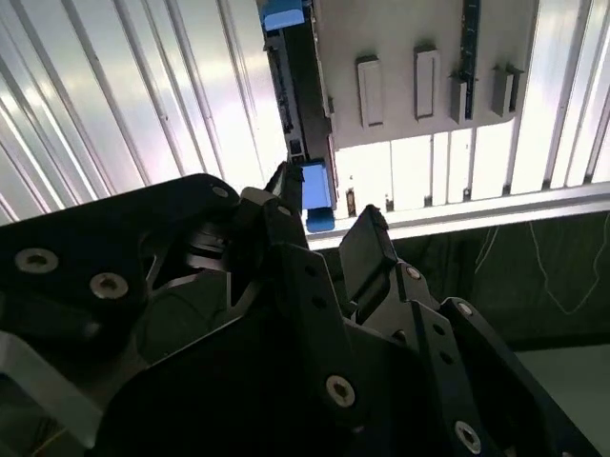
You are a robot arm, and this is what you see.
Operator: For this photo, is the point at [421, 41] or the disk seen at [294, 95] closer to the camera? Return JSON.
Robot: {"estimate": "disk seen at [294, 95]"}
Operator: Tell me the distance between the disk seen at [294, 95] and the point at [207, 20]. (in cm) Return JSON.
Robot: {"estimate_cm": 17.2}
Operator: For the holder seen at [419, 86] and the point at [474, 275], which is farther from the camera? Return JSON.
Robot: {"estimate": "point at [474, 275]"}
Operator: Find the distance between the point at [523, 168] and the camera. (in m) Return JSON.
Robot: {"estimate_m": 0.371}
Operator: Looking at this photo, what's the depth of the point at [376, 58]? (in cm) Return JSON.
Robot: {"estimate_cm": 30.1}
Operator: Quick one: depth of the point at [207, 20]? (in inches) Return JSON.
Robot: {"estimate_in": 11.7}
